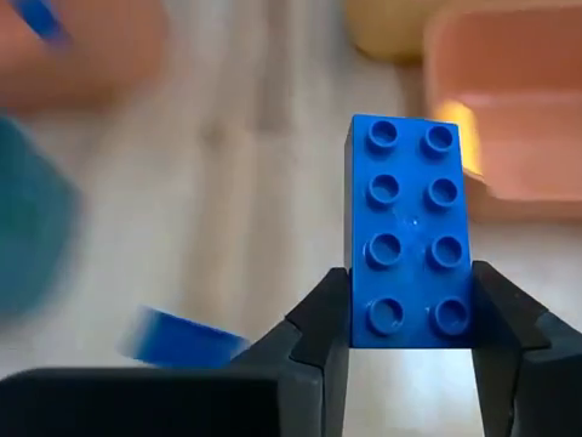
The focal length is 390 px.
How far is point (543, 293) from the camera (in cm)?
26.4
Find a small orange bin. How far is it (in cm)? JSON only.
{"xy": [555, 71], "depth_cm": 31.7}
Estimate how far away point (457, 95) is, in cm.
33.6
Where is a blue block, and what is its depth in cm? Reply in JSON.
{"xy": [408, 255], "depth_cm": 9.9}
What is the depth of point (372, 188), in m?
0.104
